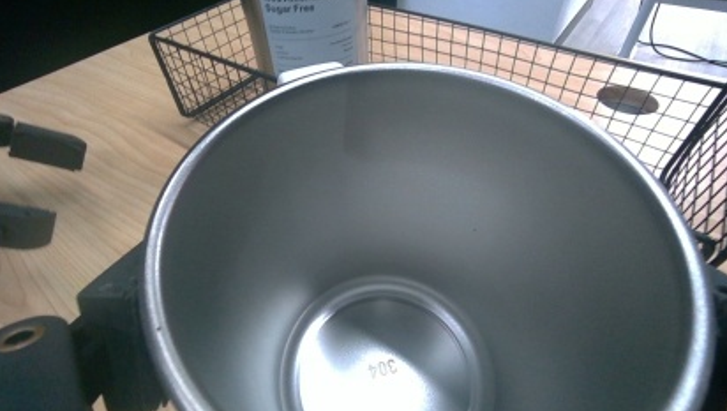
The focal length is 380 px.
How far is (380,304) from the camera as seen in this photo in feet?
0.42

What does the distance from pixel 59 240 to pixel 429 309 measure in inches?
10.56

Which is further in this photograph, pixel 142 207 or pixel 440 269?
pixel 142 207

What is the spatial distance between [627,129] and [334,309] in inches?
12.40

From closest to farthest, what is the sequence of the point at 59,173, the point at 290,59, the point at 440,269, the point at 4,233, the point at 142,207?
the point at 440,269 → the point at 4,233 → the point at 290,59 → the point at 142,207 → the point at 59,173

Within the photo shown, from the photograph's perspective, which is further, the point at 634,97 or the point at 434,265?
the point at 634,97

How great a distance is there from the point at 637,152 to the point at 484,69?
6.60 inches

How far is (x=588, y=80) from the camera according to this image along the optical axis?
37.5 cm

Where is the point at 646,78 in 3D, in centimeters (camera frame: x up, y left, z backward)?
(12.5, -27.9, -37.7)

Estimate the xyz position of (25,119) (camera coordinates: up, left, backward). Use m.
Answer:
(0.086, 0.334, -0.372)

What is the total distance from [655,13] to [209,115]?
232.4 cm

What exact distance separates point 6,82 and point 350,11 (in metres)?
0.82

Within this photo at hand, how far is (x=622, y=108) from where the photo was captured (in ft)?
1.12

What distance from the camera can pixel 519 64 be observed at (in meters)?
0.41

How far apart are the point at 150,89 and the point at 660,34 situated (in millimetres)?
2315

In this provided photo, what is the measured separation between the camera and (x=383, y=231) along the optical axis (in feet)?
0.39

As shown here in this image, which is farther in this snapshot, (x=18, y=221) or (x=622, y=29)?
(x=622, y=29)

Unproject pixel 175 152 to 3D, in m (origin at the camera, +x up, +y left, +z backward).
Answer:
(0.045, 0.160, -0.323)

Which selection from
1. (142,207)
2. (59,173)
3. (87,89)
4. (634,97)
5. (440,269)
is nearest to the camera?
(440,269)

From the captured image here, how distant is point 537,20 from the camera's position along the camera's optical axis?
1.62 m

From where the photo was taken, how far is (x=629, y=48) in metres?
1.55

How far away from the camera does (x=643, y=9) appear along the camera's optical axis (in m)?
1.45

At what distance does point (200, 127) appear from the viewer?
34.6cm
